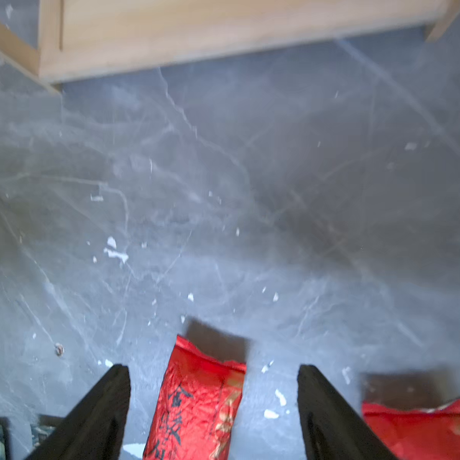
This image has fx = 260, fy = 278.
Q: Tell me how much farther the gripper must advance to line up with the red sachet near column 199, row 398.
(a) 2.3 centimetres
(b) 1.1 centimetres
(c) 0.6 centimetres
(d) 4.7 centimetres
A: d
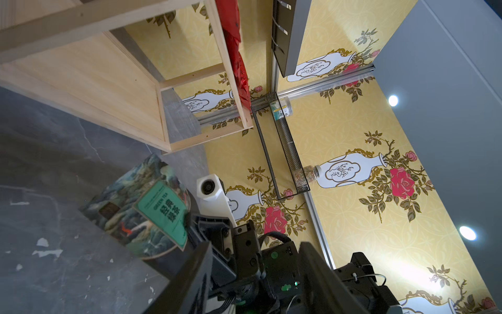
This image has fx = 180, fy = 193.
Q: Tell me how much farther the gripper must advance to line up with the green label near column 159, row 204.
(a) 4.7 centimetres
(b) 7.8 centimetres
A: a
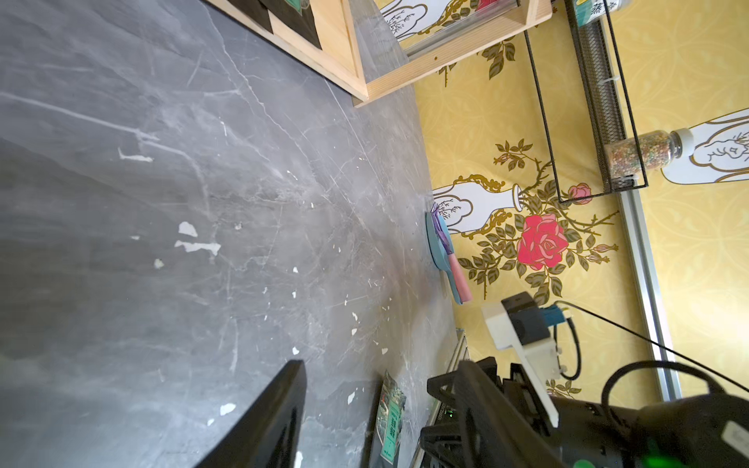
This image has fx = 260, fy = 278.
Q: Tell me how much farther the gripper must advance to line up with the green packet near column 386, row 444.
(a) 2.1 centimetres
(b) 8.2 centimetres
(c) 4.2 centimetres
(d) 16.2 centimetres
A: b
